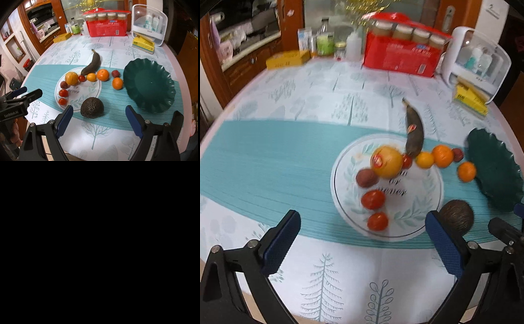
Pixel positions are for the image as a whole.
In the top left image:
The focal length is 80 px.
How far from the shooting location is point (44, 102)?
10.46 inches

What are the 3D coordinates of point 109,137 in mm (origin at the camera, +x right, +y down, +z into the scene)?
(29, 151, 181)

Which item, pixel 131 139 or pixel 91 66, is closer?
pixel 131 139

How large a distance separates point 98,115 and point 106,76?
0.440ft

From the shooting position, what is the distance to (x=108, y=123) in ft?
0.669

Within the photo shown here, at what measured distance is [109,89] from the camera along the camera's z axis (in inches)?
10.34

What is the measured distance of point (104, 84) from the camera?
0.276 metres

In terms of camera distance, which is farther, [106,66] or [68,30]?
[68,30]

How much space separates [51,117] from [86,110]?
16.6 centimetres

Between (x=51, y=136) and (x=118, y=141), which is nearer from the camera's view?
(x=51, y=136)

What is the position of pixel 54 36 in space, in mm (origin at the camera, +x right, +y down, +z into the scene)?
(-1006, -1108, 1220)

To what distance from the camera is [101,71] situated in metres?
0.264

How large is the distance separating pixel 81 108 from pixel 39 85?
0.316 m

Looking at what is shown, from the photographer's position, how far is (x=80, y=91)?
27.3cm

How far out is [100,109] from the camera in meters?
0.188

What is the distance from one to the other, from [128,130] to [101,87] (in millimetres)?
170

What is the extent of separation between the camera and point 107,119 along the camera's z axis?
211 millimetres
